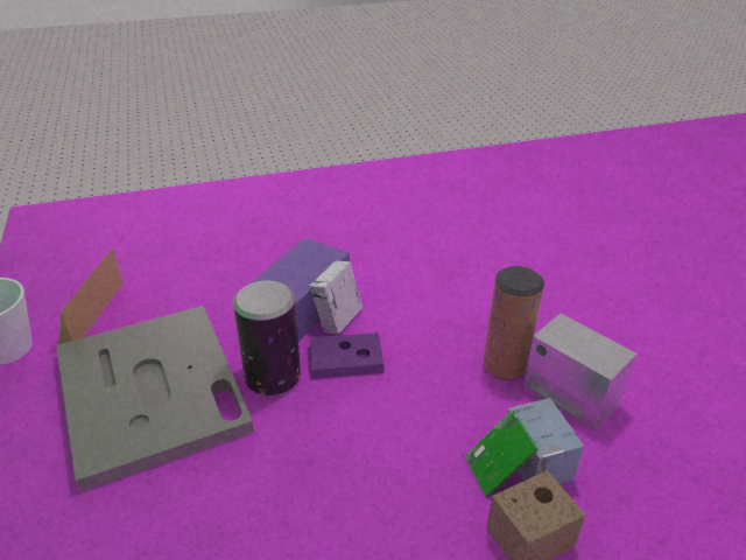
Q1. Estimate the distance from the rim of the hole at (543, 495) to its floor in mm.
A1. About 15 mm.

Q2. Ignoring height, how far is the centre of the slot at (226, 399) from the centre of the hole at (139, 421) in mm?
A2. About 92 mm.

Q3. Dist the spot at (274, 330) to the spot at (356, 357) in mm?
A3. About 130 mm.

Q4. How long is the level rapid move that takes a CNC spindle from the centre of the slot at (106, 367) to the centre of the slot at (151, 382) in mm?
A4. About 62 mm.

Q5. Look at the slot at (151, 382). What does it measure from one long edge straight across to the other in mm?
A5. About 33 mm.

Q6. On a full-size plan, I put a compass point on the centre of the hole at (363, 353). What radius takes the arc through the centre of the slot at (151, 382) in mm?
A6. About 245 mm.

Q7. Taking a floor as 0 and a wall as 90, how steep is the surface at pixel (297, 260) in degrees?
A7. About 0°.

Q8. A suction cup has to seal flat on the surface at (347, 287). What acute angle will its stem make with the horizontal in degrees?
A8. About 15°.

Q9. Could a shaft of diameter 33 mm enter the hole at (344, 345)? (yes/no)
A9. No.

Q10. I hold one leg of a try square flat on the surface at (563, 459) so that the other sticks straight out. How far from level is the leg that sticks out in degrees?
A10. About 0°.

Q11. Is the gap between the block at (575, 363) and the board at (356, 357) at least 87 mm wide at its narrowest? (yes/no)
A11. Yes.

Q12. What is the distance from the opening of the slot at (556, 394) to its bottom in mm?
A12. About 5 mm.

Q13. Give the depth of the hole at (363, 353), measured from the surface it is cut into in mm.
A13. About 9 mm.

